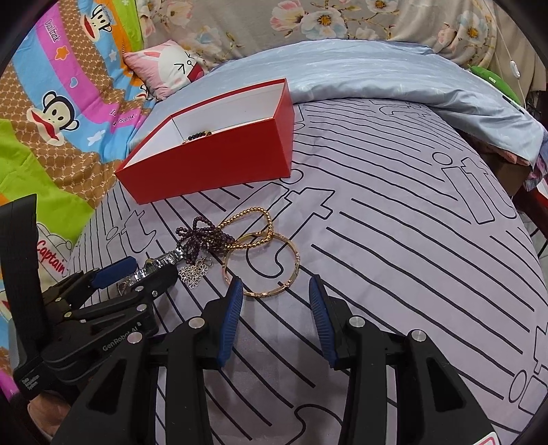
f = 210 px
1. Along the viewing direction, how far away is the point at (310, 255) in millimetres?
154 mm
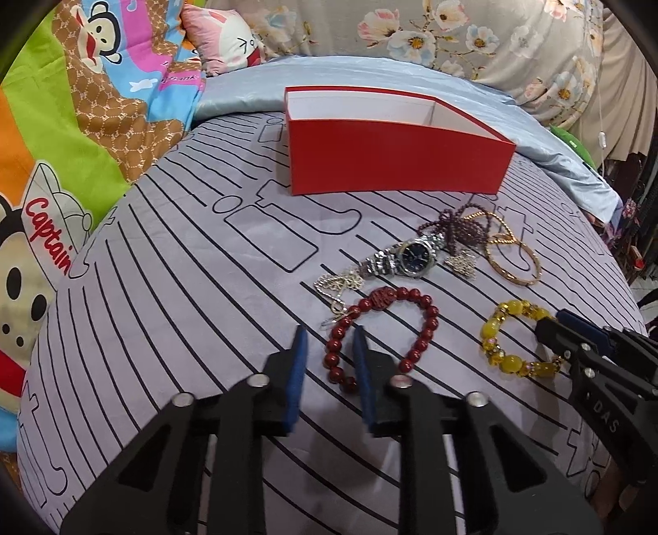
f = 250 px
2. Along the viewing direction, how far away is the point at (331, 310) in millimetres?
140 mm
